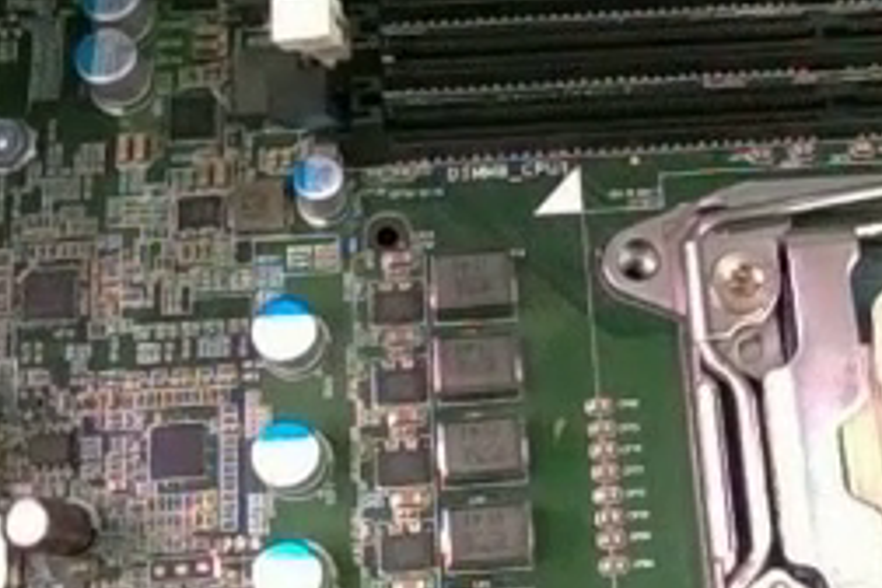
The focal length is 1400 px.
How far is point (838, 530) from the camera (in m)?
0.165
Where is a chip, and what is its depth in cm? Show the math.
Location: (474, 365)
Opposite edges: (432, 365), (519, 365)
Size in the image = 519 − 432 = 87 px
Physical size ≈ 1.1 cm
Depth = focal length × physical size / size in the image = 1400 × 1.1 / 87 = 17.7 cm
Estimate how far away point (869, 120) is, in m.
0.188
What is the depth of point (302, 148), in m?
0.182
